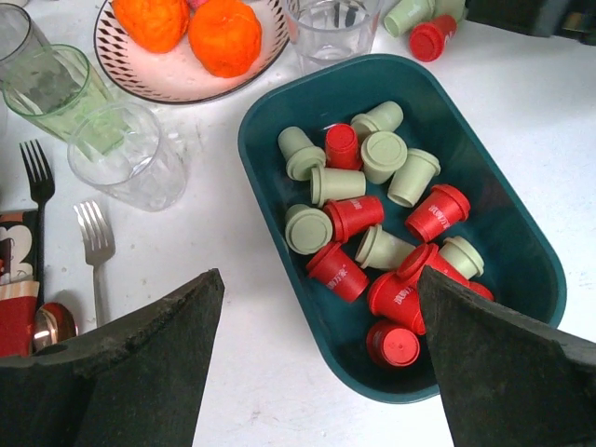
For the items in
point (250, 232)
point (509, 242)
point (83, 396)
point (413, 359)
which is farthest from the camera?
point (250, 232)

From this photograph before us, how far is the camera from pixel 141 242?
0.324 m

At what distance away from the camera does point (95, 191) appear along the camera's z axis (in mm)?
343

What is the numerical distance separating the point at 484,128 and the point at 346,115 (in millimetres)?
129

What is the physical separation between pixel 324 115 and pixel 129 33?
0.680 ft

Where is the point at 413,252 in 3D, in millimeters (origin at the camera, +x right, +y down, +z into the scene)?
(83, 20, 262)

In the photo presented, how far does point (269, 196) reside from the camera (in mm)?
307

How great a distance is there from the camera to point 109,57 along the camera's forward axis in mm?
356

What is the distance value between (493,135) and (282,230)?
21.6cm

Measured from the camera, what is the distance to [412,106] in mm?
316

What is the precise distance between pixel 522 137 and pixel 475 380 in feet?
1.024

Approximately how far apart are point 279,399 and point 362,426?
0.064m

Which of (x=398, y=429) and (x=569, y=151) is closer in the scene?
(x=398, y=429)

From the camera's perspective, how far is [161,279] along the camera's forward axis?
31.2cm

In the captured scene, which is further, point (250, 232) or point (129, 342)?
point (250, 232)

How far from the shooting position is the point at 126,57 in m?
0.370

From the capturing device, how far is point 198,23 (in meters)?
0.326

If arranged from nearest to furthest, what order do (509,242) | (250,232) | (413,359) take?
(413,359)
(509,242)
(250,232)

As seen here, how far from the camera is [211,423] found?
10.80 inches

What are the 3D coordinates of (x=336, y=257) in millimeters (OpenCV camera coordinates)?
(29, 24, 275)

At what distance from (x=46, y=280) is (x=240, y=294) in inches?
6.91

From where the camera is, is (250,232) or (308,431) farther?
(250,232)

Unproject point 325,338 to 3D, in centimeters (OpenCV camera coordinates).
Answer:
(1.7, 7.4, 23.7)
